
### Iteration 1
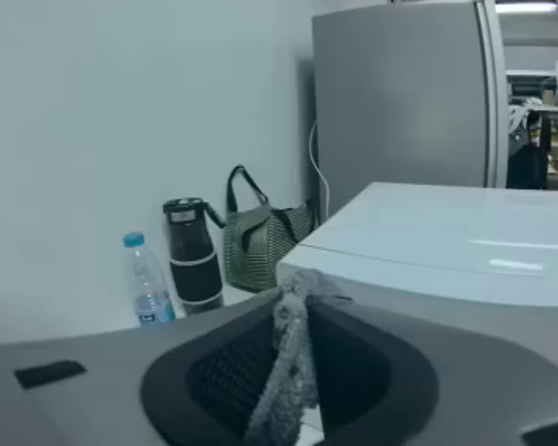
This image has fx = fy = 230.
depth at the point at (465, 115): 472 mm
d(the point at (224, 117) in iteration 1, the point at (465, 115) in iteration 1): 630 mm

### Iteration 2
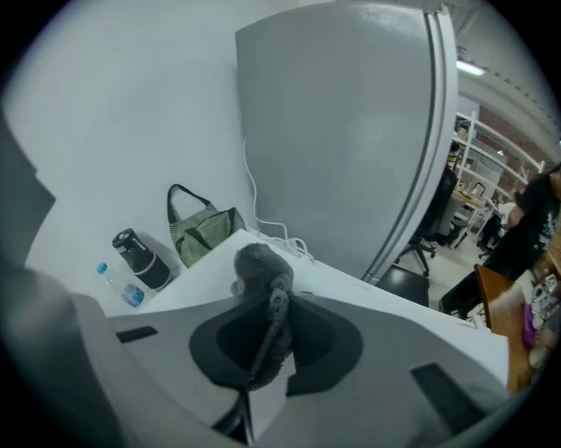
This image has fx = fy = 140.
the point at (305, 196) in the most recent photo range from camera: 439 mm

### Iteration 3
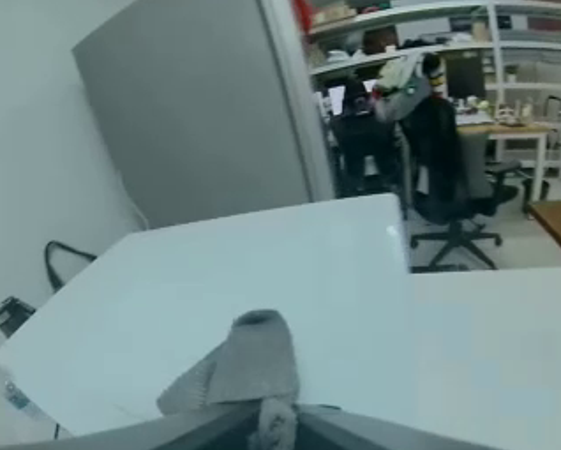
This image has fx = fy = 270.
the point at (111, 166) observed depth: 770 mm
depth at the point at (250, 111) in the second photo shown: 347 mm
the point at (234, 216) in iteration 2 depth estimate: 405 mm
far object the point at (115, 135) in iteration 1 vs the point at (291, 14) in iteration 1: the point at (291, 14) in iteration 1
